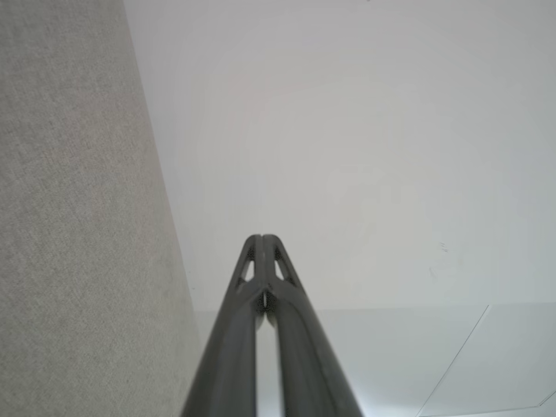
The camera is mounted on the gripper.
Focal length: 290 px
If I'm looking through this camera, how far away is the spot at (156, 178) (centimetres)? Approximately 39.0 cm
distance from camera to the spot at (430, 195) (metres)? Approximately 0.585 m
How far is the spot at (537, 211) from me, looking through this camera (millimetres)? Approximately 588 mm
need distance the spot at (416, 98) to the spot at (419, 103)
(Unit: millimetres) Approximately 11 mm
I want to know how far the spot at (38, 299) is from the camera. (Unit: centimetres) Approximately 17.1 cm
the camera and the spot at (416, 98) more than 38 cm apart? Yes
